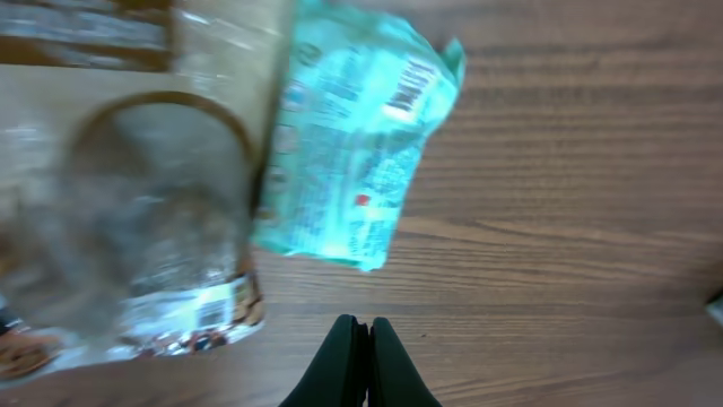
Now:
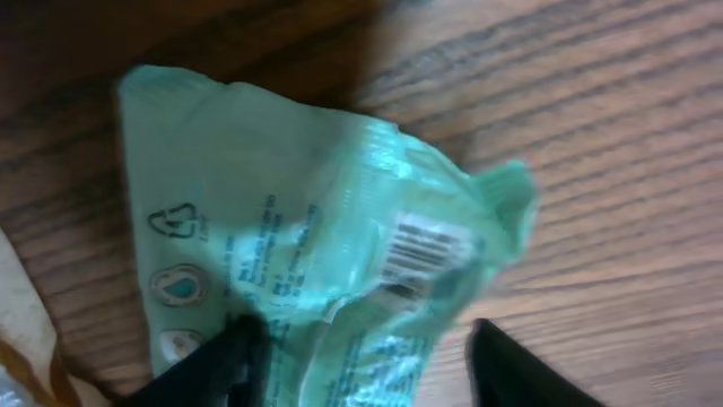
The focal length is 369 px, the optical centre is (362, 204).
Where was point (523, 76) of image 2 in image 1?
[509, 112]
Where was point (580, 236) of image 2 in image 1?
[512, 199]
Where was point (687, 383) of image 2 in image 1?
[543, 330]
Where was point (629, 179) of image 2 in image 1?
[538, 175]
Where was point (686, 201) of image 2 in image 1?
[558, 196]
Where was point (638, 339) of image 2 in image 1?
[525, 283]
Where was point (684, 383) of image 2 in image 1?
[542, 329]
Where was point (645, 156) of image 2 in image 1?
[546, 165]
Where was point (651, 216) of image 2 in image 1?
[543, 199]
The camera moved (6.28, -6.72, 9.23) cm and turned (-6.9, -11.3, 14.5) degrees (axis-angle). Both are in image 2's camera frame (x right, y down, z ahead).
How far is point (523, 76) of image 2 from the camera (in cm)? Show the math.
In image 1: (509, 112)
Lens distortion: small
With the camera's turn undone = (509, 112) rotated by (6.9, 11.3, -14.5) degrees = (571, 1)
Parallax in y = 1 - 76 = -75 px
Pixels from centre = 1 - 204 = -203 px
Depth = (focal length * move down - pixels from centre * move ahead) / parallax = (369 * (-6.72) - (-203) * 9.23) / (-75) = (-2479.68 - (-1873.69)) / (-75) = -605.99 / (-75) = 8.1 cm
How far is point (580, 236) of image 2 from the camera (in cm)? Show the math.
In image 1: (512, 199)
Lens distortion: small
With the camera's turn undone = (512, 199) rotated by (6.9, 11.3, -14.5) degrees = (595, 99)
Parallax in y = 99 - 236 = -137 px
Pixels from centre = 99 - 204 = -105 px
Depth = (focal length * move down - pixels from centre * move ahead) / parallax = (369 * (-6.72) - (-105) * 9.23) / (-137) = (-2479.68 - (-969.15)) / (-137) = -1510.53 / (-137) = 11.0 cm
